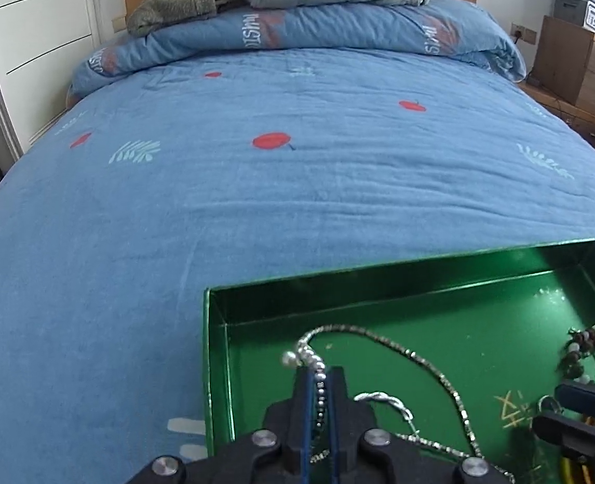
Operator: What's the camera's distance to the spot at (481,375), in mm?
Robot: 144 mm
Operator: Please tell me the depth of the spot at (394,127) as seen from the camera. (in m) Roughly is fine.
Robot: 0.38 m
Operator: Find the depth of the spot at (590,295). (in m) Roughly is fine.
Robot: 0.18 m
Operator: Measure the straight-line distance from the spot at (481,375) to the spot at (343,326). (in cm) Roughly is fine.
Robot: 9 cm
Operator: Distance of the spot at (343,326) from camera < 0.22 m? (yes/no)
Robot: yes
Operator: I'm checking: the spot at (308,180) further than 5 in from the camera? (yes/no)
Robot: yes
